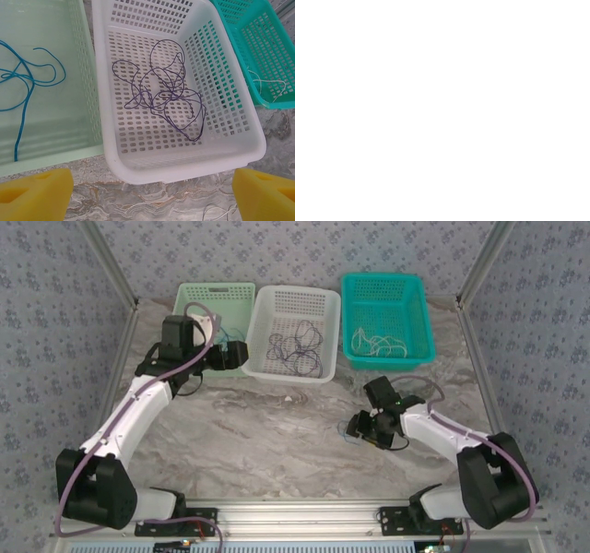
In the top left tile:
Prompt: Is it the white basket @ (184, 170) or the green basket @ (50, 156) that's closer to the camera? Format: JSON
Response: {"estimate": "green basket"}

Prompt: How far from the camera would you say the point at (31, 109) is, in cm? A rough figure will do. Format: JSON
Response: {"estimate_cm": 26}

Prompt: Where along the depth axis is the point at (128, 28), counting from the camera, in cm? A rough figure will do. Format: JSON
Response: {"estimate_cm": 39}

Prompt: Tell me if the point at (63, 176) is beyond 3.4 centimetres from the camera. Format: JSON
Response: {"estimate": true}

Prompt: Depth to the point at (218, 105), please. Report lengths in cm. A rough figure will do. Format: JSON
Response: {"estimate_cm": 36}

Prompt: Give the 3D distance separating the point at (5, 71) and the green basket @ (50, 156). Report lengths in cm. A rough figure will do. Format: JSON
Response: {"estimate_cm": 18}

